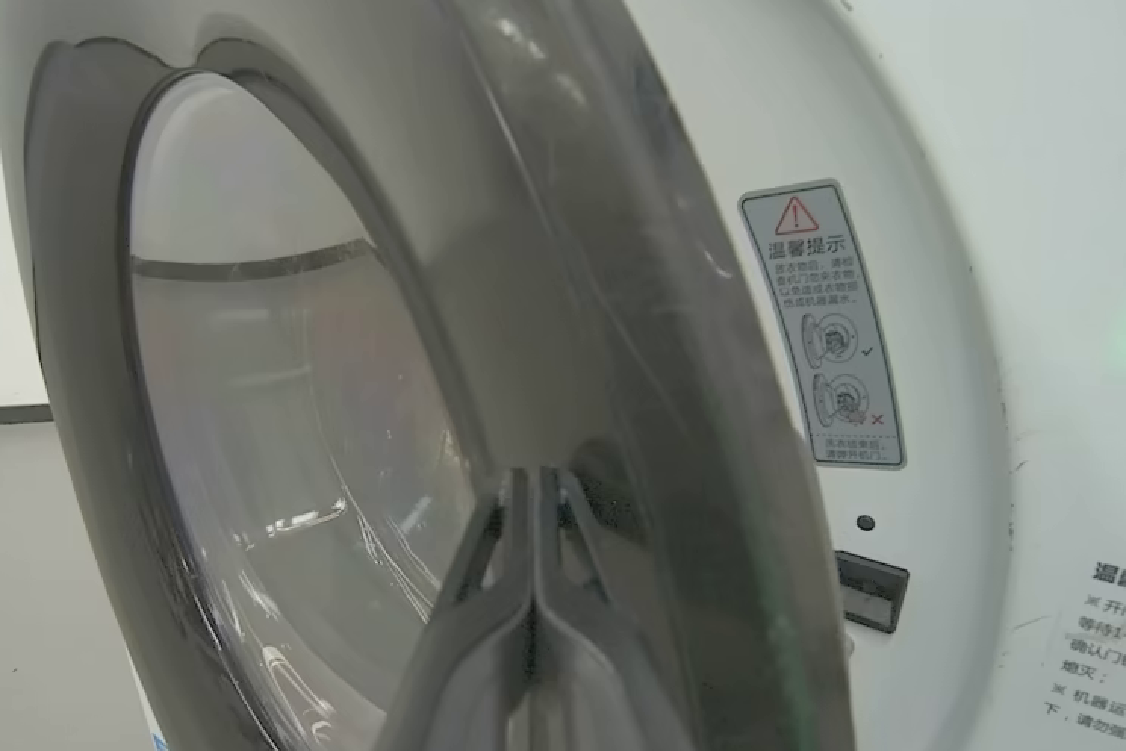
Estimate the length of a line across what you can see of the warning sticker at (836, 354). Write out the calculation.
Real span ≈ 8.4 cm
Edge pixels: (787, 188), (870, 468)
Span in pixels = √((870 - 787)² + (468 - 188)²) = 292 px
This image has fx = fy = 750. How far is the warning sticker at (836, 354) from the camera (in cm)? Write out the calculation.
Distance from the camera = focal length · real span / span in pixels = 750 · 8.4 / 292 = 21.6 cm
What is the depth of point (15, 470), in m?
1.385
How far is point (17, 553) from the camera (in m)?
1.115
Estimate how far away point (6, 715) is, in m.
0.814
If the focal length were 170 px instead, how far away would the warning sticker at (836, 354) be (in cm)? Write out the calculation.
Distance from the camera = focal length · real span / span in pixels = 170 · 8.4 / 292 = 4.9 cm
